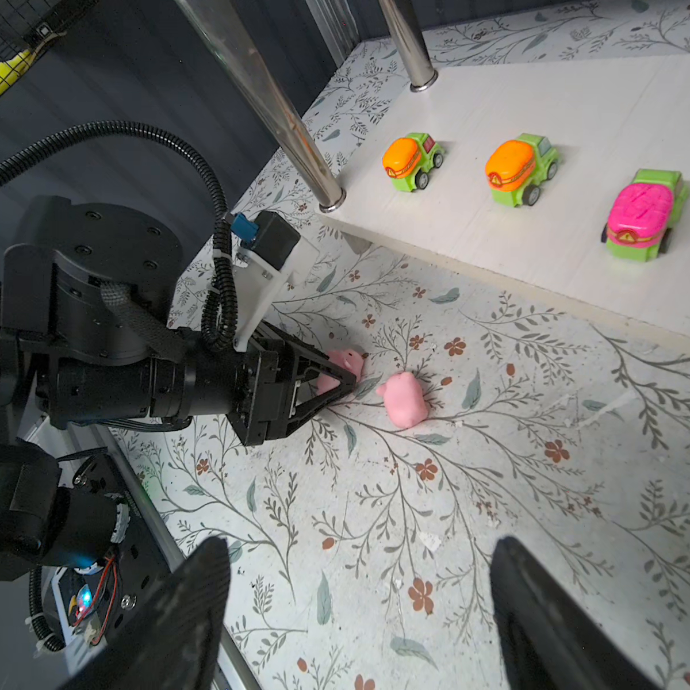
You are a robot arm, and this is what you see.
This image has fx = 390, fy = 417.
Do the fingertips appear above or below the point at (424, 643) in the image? Above.
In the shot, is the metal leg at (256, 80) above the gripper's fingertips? Yes.
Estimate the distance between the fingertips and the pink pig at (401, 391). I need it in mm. 203mm.
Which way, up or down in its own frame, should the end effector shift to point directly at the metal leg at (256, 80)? Up.
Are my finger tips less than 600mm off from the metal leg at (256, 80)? Yes.
